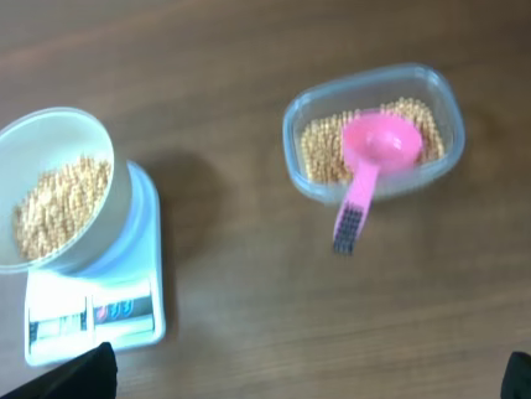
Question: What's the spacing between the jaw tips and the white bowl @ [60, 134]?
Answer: 44.3 cm

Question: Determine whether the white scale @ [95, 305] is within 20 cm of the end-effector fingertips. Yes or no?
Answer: no

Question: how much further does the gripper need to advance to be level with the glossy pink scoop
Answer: 33.0 cm

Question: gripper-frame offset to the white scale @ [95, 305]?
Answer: 22.3 cm left; 17.7 cm down; 26.5 cm forward

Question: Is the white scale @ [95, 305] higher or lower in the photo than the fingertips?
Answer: higher

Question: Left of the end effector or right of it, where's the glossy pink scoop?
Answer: right

